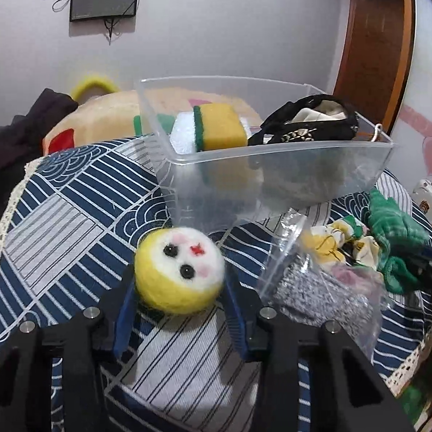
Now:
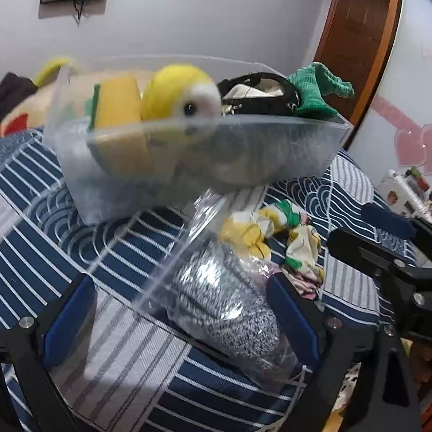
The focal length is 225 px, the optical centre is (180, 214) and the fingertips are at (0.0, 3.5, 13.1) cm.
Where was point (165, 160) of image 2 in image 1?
[255, 180]
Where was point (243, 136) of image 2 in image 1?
[318, 158]
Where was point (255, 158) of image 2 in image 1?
[324, 177]
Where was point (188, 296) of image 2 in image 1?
[288, 307]
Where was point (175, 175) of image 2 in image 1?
[259, 194]
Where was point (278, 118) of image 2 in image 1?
[348, 142]
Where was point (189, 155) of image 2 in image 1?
[269, 175]
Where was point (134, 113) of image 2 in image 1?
[238, 138]
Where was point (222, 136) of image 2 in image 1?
[301, 159]
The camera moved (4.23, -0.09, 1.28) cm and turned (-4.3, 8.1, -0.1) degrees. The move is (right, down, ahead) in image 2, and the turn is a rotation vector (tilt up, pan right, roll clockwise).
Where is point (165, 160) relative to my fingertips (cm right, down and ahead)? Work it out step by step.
Match in image 1: (255, 180)
Lens distortion: too large to triangulate
Depth ≈ 12.5 cm
Right of the camera = (x - centre x) * depth / focal length = (165 - 180) * 12.5 / 225 = -0.8 cm
Down from the camera = (y - centre y) * depth / focal length = (160 - 214) * 12.5 / 225 = -3.0 cm
Offset = (right, down, depth) - fingertips = (-0.8, -3.0, 12.5) - (0.0, 3.5, 13.1) = (-0.8, -6.5, -0.6) cm
Between the fingers? no
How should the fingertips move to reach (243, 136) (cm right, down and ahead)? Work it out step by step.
Match in image 1: (318, 158)
Lens distortion: too large to triangulate
Depth ≈ 13.0 cm
Right of the camera ≈ 3.9 cm
Down from the camera ≈ -4.8 cm
Offset = (right, down, depth) - fingertips = (3.9, -4.8, 13.0) - (0.0, 3.5, 13.1) = (3.9, -8.3, -0.1) cm
Between the fingers? no
